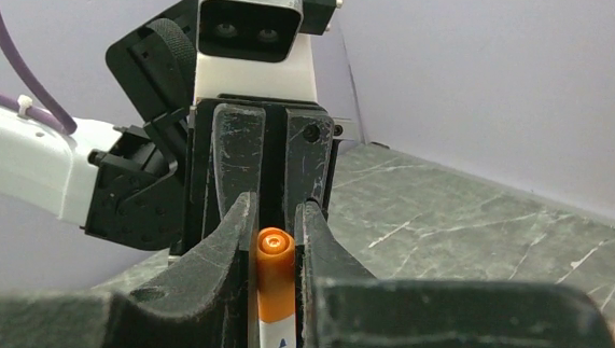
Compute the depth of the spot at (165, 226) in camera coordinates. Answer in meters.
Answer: Maybe 0.297 m.
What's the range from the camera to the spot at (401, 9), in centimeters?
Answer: Looks like 75.0 cm.
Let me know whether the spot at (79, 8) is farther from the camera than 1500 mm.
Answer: no
